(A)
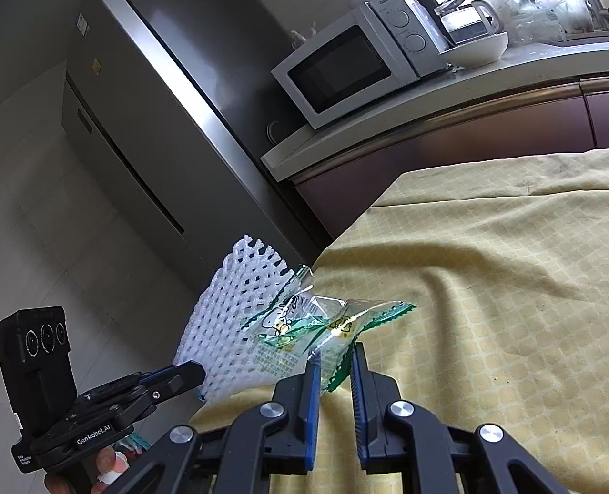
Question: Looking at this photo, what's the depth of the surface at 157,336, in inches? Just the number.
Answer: 53.4

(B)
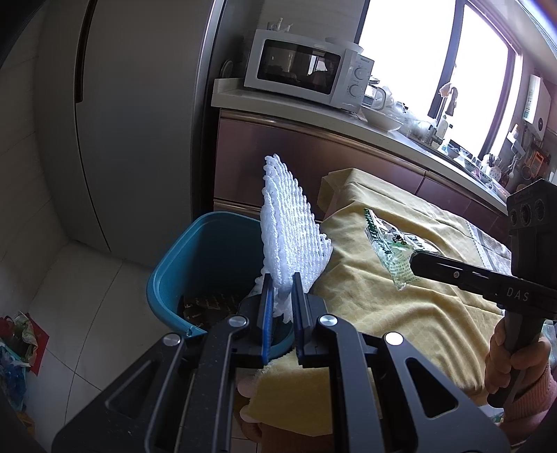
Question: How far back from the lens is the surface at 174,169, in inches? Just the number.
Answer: 22.3

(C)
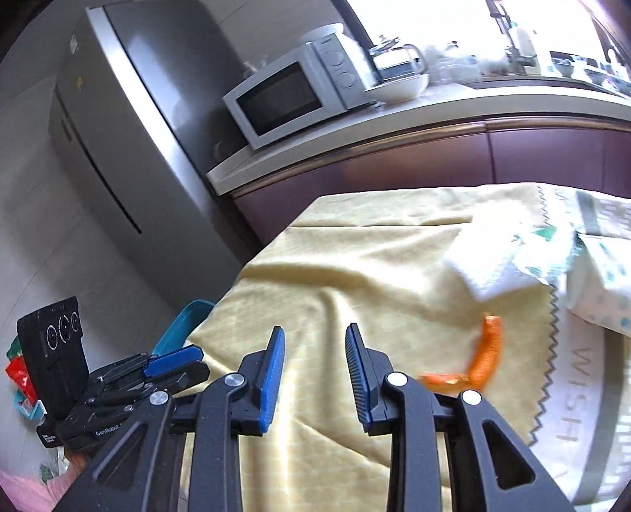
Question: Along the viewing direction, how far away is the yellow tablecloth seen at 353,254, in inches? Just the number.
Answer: 10.8

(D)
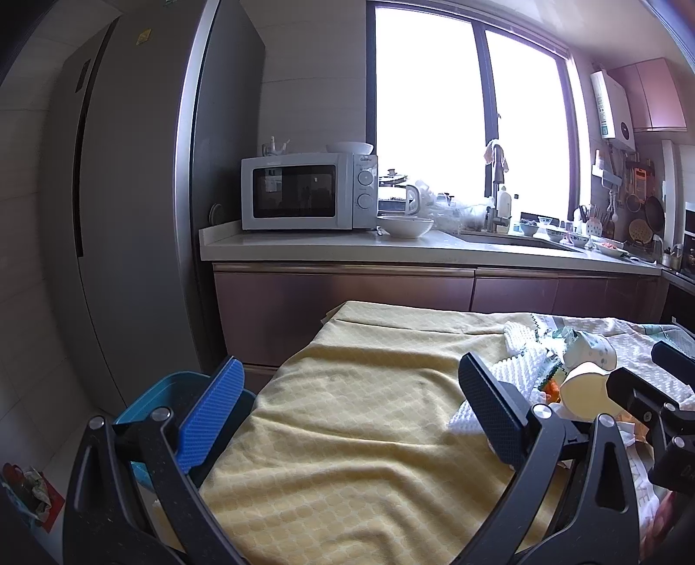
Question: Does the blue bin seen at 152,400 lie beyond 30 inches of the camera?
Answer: no

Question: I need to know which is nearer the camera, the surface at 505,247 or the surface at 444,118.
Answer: surface at 505,247

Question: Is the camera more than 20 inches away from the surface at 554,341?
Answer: no

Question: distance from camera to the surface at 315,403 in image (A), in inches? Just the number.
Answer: 3.1

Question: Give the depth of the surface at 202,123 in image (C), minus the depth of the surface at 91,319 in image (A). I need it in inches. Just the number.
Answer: -16.8

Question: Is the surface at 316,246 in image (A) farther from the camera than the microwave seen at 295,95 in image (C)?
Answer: yes

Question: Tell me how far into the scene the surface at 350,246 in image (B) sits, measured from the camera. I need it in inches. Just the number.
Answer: 10.2

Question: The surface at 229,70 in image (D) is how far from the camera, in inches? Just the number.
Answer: 25.1

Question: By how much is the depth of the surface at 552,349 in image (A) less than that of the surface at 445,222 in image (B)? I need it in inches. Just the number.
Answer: 11.2

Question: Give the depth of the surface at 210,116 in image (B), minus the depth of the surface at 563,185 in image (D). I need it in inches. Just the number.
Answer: -26.2

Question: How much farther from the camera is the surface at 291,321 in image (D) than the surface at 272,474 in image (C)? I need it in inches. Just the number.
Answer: 23.2

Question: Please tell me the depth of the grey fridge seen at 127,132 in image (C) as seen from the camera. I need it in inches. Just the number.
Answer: 21.9

